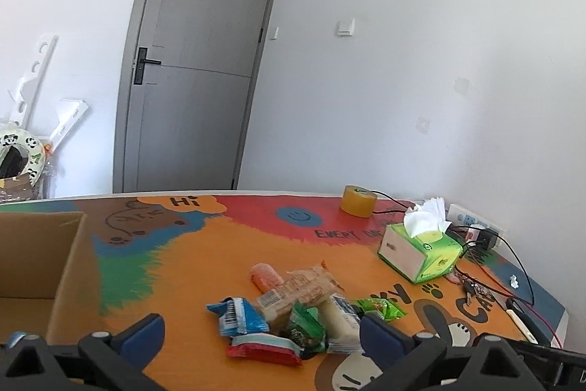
The red packet, compared to the open cardboard box at (4, 272), appears on the right side in the image.
The red packet lies, in relation to the tape roll, on the left side of it in the image.
Relative to the open cardboard box at (4, 272), the tape roll in camera depth is farther.
Toward the tape roll, the open cardboard box at (4, 272) must move in the image in this vertical direction: up.
toward the tape roll, the camera-relative depth direction for the red packet: farther
Looking at the image, the red packet is positioned relative to the open cardboard box at (4, 272) in this vertical direction: down.
